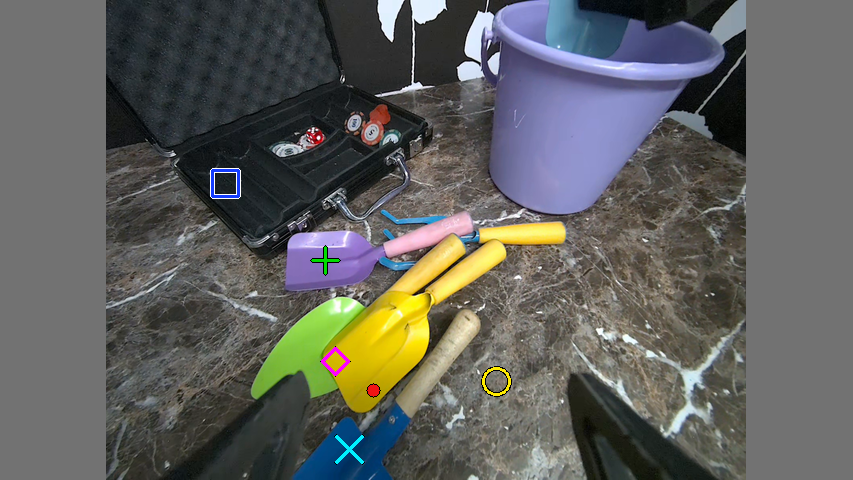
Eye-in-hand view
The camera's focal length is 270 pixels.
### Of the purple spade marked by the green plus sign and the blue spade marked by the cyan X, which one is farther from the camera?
purple spade

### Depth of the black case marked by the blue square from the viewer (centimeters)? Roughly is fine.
36

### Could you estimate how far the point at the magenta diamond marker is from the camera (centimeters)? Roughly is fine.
23

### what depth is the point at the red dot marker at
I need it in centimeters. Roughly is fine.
22

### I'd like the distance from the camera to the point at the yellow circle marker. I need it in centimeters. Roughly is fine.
23

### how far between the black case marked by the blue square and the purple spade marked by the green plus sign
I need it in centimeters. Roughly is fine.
20

